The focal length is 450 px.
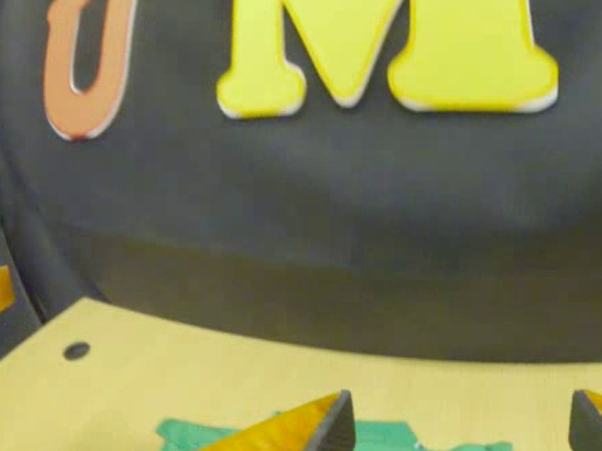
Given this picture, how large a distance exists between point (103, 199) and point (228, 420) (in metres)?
0.384

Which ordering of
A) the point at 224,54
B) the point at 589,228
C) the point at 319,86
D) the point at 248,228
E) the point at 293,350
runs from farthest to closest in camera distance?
the point at 293,350
the point at 248,228
the point at 224,54
the point at 319,86
the point at 589,228

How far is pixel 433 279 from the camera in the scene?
1.390 ft

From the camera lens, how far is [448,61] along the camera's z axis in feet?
1.072

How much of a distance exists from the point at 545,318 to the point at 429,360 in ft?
0.545

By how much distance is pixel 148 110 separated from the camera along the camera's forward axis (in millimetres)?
512

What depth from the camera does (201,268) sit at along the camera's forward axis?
1.857 ft

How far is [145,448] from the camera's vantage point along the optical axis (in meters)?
0.428

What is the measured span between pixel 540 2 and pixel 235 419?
22.59 inches

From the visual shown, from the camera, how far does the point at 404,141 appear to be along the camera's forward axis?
14.66 inches

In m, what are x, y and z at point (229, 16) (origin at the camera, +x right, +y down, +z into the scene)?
(-0.097, -0.246, 0.419)

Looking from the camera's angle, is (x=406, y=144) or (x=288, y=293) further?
(x=288, y=293)

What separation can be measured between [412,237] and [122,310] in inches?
22.74

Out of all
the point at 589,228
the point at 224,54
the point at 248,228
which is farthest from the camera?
the point at 248,228

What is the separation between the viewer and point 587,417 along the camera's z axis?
10.0 cm

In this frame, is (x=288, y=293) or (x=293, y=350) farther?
(x=293, y=350)

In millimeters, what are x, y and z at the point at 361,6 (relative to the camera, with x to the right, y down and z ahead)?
(38, -224, 347)

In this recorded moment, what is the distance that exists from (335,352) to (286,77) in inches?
15.30

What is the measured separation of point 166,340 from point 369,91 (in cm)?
51.0

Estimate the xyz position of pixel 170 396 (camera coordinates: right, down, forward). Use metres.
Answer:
(-0.192, 0.244, 0.517)

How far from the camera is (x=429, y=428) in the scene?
40.2cm

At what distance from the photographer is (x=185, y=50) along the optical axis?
0.461 metres

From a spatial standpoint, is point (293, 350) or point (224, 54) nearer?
point (224, 54)
